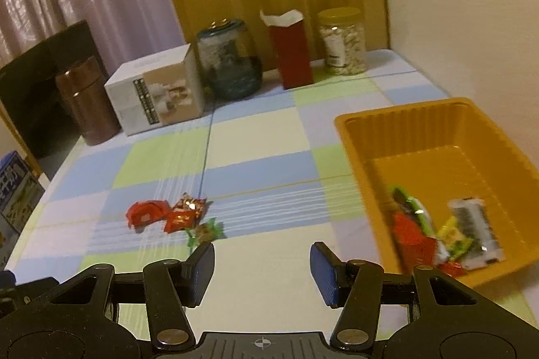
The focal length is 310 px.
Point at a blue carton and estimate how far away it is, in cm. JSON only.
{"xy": [11, 191], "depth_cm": 77.0}
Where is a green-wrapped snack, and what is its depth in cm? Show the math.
Position in the image: (211, 230)
Endpoints: (188, 239), (222, 225)
Apparent size = √((222 - 188)² + (239 - 225)²) = 37 px
True size ≈ 4.7 cm
Distance from the camera = focal length × true size / apparent size = 310 × 4.7 / 37 = 39.4 cm
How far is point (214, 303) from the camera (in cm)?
30.6
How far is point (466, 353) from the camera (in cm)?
4.5
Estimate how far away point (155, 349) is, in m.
0.054
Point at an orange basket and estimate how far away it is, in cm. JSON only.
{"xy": [441, 151], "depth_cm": 39.1}
